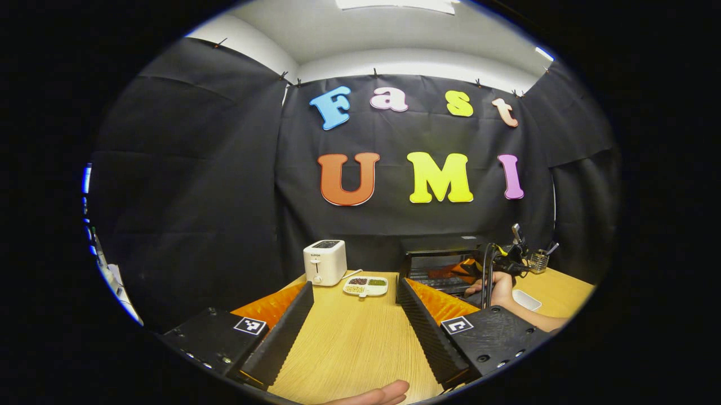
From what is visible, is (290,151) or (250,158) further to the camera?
(290,151)

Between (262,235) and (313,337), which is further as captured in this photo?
(262,235)

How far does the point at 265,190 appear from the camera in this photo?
777mm

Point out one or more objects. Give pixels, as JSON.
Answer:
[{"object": "counter", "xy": [349, 343]}]

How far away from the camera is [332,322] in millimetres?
363

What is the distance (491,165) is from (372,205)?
2.337 ft

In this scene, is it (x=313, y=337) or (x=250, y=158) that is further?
(x=250, y=158)

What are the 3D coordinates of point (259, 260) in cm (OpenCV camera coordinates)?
(-46.8, 29.7, 72.5)

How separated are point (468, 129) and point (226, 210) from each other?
4.348ft

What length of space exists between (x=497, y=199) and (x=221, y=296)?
143.3cm

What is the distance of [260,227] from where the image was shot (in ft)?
2.450

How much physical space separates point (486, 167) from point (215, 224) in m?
1.326

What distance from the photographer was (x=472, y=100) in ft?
2.660

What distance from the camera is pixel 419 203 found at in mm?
827

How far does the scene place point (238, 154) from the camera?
64.2cm

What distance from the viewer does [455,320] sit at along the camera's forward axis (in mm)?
62

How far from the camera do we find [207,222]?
0.522 m

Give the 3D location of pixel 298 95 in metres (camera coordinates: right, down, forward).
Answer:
(-0.382, -0.803, 0.910)
